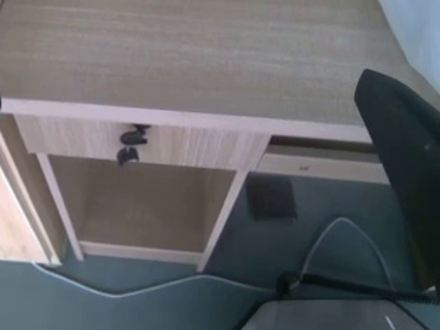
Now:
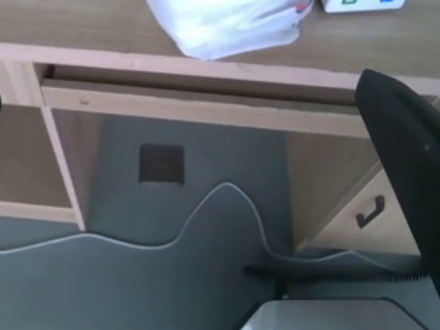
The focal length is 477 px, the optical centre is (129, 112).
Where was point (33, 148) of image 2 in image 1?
[149, 187]
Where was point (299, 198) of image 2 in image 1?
hidden
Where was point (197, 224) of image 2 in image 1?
[318, 263]
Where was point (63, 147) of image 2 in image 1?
[231, 201]
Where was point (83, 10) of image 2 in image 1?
[337, 77]
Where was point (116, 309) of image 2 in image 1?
out of view
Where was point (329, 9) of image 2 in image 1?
out of view
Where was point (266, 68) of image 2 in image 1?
out of view
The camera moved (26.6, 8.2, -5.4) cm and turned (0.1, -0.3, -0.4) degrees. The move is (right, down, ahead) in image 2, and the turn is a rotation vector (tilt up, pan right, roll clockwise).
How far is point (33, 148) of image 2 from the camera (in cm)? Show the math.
Same point in image 1: (149, 187)
Lens distortion: small
Corrected for the turn = (149, 187) rotated by (-0.1, 0.3, 0.4) degrees = (151, 188)
Disparity in x = 151 - 33 = 118 px
Pixels from centre = 151 - 129 = 22 px
Depth = (focal length × move right - pixels from centre × move ahead) / disparity = (477 × 26.6 - 22 × (-5.4)) / 118 = (12688.2 - (-118.8)) / 118 = 12807 / 118 = 108.5 cm
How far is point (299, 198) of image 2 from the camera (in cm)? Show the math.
Same point in image 1: hidden, so can't triangulate
Estimated depth ≈ 106.2 cm
